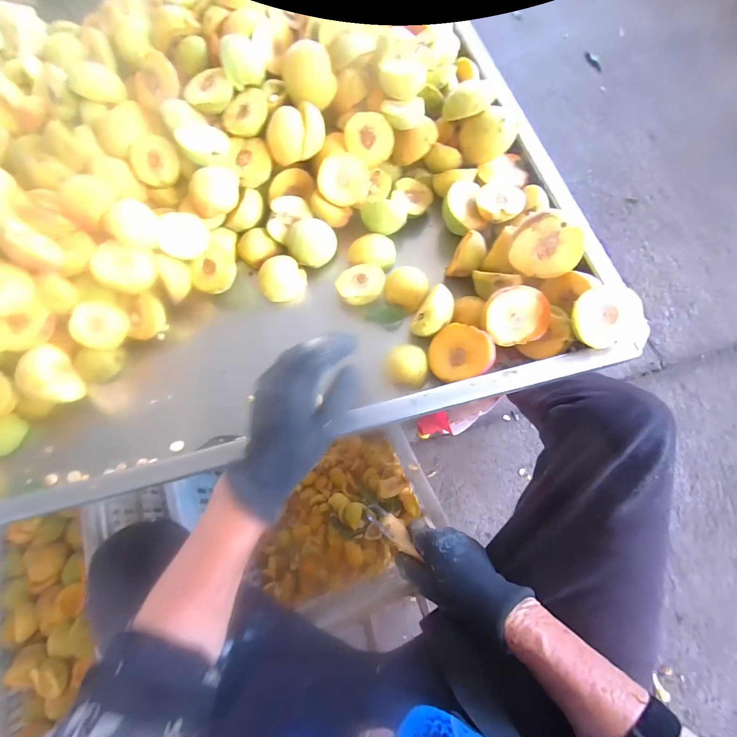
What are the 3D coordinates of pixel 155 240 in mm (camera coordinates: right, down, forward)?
(-259, -156, 432)

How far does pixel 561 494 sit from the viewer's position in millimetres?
381

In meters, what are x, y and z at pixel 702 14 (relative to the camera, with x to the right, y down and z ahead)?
(1.264, -1.340, 1.346)

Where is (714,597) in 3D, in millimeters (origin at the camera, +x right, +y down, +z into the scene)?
(639, 423, 656)

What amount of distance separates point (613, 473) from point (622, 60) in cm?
161.7

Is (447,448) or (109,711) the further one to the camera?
(447,448)

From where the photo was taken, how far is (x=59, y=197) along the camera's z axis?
1.402 ft

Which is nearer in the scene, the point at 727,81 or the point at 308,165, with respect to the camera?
the point at 308,165

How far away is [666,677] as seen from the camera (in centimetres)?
62.2

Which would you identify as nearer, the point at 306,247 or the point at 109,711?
the point at 109,711

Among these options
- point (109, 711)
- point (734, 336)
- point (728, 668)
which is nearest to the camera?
point (109, 711)

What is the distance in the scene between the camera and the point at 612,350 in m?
0.356

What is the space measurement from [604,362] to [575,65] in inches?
58.32

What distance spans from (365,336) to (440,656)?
1.175ft

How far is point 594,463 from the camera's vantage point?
37.4cm

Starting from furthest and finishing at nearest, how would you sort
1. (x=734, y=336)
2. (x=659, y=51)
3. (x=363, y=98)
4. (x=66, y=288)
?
(x=659, y=51), (x=734, y=336), (x=363, y=98), (x=66, y=288)

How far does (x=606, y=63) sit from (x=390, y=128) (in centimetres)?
136.3

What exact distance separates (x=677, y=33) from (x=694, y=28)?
9.0 cm

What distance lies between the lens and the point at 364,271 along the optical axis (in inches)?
17.51

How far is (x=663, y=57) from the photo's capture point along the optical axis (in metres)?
1.238

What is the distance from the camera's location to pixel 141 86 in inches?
18.24

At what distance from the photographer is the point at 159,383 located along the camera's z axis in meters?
0.469

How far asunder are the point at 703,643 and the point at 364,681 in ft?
2.228
